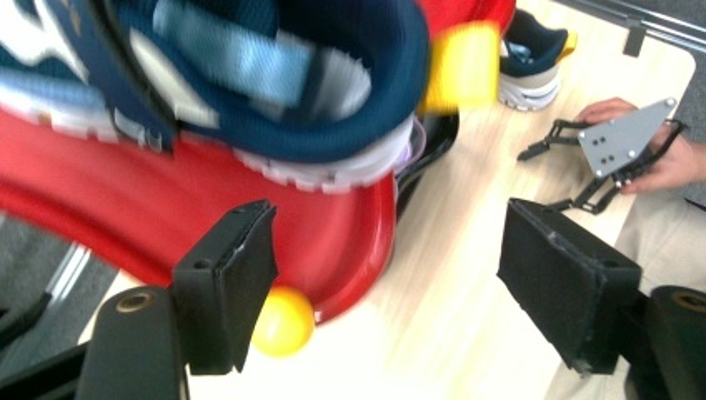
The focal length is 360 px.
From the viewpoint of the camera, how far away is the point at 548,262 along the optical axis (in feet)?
0.266

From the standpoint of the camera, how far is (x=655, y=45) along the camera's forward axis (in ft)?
1.681

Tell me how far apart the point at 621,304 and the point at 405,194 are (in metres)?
0.448

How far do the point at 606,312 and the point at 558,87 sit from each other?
1.738ft

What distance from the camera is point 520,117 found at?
514mm

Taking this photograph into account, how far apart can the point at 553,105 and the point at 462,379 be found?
0.398 meters

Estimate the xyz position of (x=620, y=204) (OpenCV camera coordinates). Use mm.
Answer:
(359, 5, 483)

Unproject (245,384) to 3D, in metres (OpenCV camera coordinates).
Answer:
(-0.149, 0.254, 0.497)

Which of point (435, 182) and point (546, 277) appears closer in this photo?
point (546, 277)

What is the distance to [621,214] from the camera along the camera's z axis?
1.579 feet

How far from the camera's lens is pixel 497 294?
484 mm

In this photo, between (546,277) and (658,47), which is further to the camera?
(658,47)

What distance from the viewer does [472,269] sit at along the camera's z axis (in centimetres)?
49.2

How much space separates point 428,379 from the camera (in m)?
0.477

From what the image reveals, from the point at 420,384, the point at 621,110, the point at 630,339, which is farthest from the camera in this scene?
the point at 420,384

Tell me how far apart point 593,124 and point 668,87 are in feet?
0.595

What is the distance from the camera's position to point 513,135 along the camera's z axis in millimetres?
512
